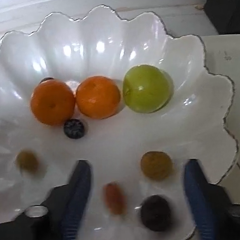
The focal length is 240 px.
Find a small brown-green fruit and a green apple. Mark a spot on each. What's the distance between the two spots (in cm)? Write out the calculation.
Small brown-green fruit: pixel (27, 162), depth: about 21.8 cm
Green apple: pixel (147, 88), depth: about 22.4 cm
Offset across the image: about 14.0 cm
Depth offset = 22.4 - 21.8 = 0.6 cm
Distance = sqrt(offset across the image^2 + depth offset^2) = sqrt(14.0^2 + 0.6^2) = 14.0 cm
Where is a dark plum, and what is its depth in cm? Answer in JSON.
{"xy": [156, 213], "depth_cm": 15.7}
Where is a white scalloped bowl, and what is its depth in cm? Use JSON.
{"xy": [95, 37], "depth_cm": 27.7}
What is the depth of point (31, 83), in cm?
27.6
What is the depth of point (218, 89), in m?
0.20
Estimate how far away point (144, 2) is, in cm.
38.1
